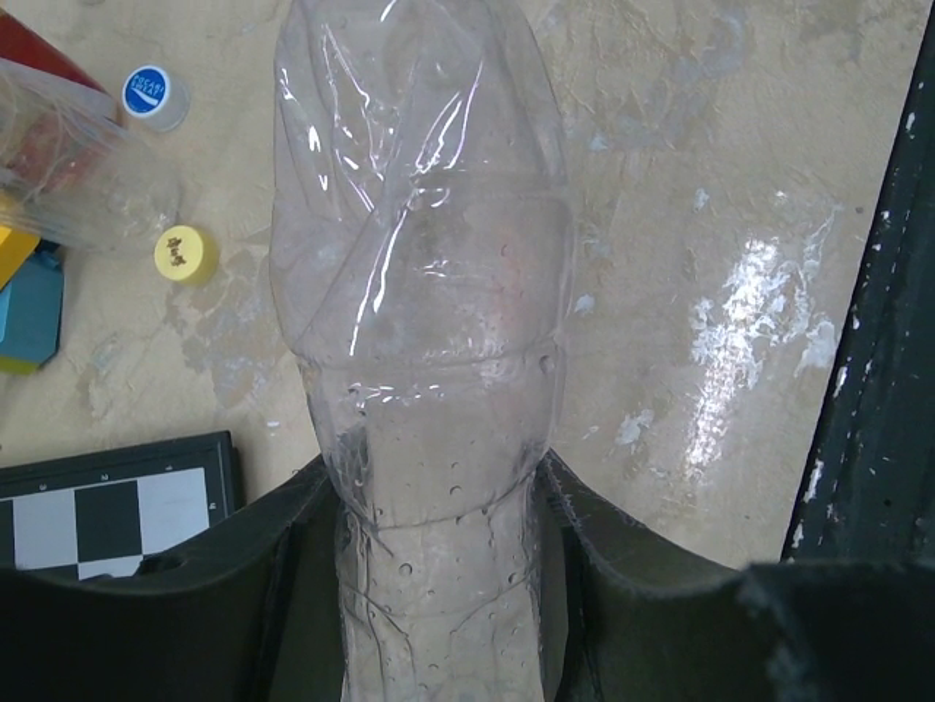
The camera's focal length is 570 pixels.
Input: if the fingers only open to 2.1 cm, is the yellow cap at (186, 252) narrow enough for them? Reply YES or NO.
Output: NO
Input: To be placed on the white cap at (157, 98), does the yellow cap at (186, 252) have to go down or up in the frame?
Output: up
